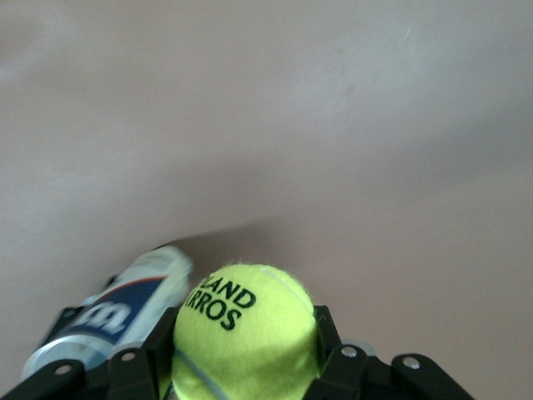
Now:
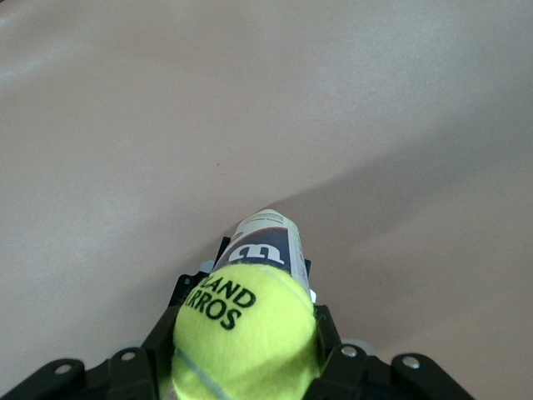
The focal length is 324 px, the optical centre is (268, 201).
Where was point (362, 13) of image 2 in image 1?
[276, 86]
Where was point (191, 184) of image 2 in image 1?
[108, 212]
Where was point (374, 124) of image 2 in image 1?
[275, 184]
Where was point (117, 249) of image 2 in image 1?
[35, 258]
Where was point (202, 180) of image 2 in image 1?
[118, 210]
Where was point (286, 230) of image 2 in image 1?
[160, 282]
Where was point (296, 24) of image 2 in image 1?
[216, 86]
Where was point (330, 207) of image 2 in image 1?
[228, 249]
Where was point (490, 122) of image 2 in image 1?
[375, 198]
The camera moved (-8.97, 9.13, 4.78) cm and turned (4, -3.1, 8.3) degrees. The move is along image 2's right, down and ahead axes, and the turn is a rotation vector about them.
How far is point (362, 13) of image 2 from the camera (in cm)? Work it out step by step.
Same point in image 1: (276, 86)
Lens distortion: small
With the camera's turn undone = (276, 86) rotated by (-4, 3.1, -8.3) degrees = (278, 109)
Disparity in y = 109 - 13 = 96 px
Pixels from centre = 109 - 201 = -92 px
Depth = (focal length × move down - pixels from centre × move ahead) / disparity = (324 × 9.13 - (-92) × 4.78) / 96 = (2958.12 - (-439.76)) / 96 = 3397.88 / 96 = 35.4 cm
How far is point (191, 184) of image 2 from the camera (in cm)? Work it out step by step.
Same point in image 1: (108, 212)
Lens distortion: small
With the camera's turn undone = (108, 212) rotated by (-4, 3.1, -8.3) degrees = (133, 256)
Disparity in y = 256 - 184 = 72 px
Pixels from centre = 256 - 201 = 55 px
Depth = (focal length × move down - pixels from centre × move ahead) / disparity = (324 × 9.13 - 55 × 4.78) / 72 = (2958.12 - 262.9) / 72 = 2695.22 / 72 = 37.4 cm
